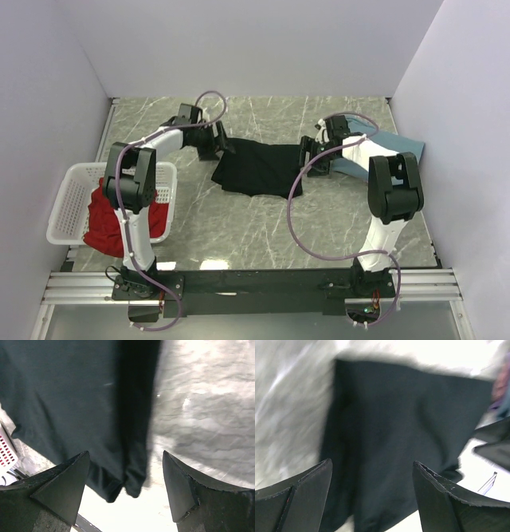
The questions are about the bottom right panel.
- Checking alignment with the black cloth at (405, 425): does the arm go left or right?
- Should be right.
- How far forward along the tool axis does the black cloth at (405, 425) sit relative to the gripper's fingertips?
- 5.9 cm from the fingertips.
